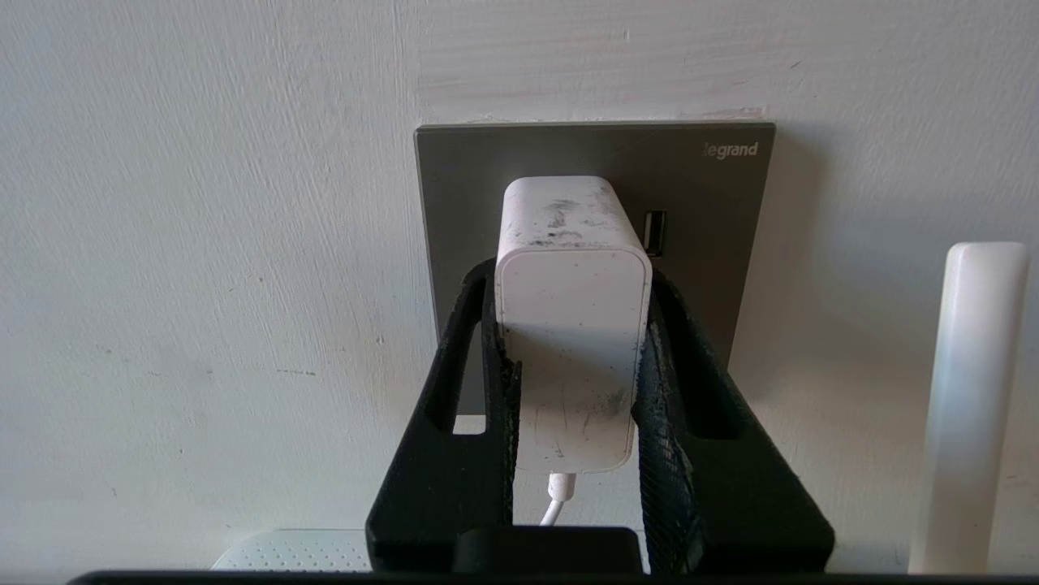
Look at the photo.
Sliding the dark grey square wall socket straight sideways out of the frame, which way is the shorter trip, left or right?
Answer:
right
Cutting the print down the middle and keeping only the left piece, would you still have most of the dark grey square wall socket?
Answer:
no
